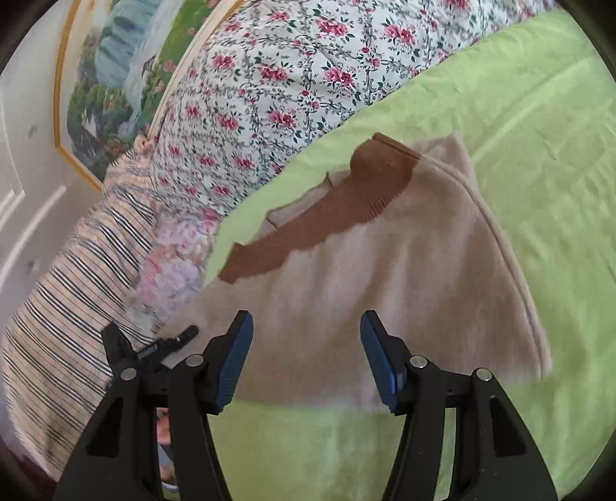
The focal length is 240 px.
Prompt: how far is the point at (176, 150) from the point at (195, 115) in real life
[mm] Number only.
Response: 137

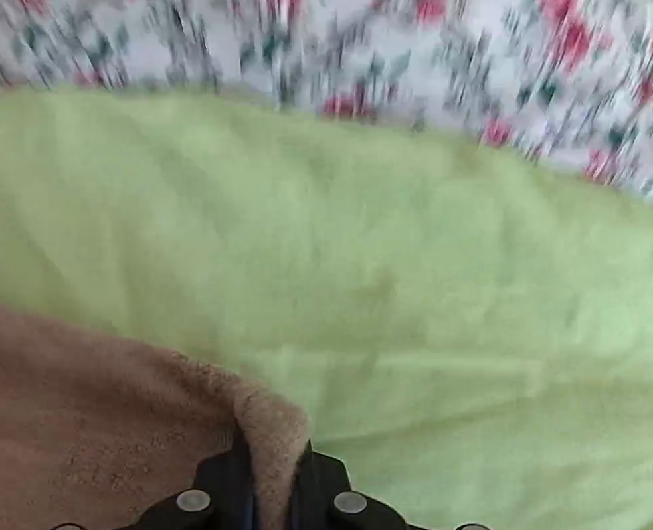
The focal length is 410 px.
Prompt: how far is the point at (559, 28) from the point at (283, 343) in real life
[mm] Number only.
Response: 248

